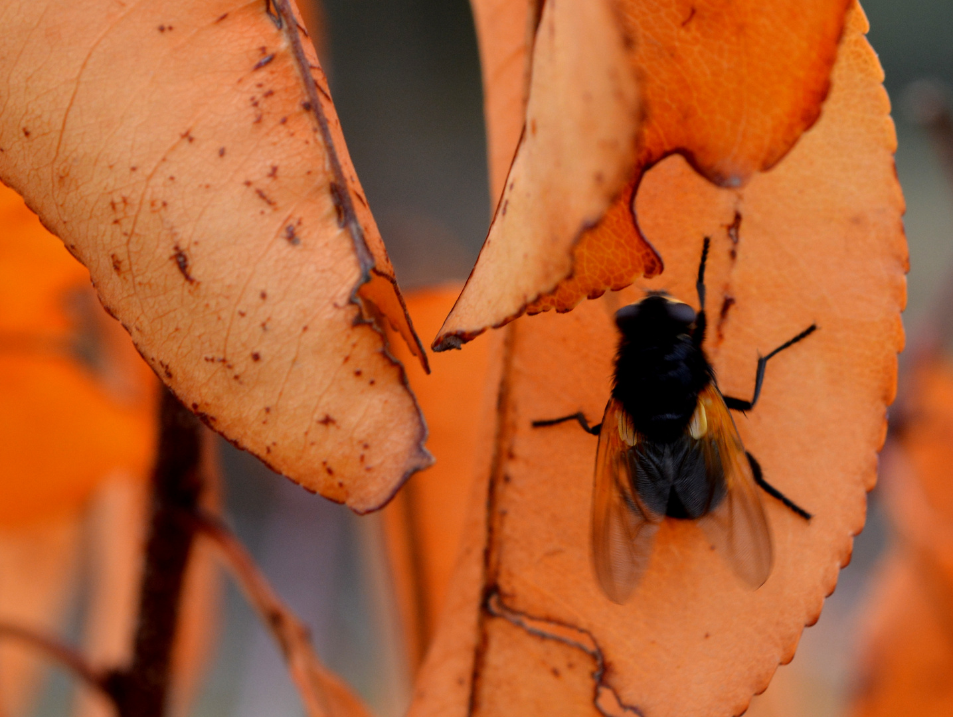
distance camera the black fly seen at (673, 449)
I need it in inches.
2.4 inches
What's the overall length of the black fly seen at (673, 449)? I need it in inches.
0.6 inches
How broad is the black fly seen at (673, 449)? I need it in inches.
0.4 inches
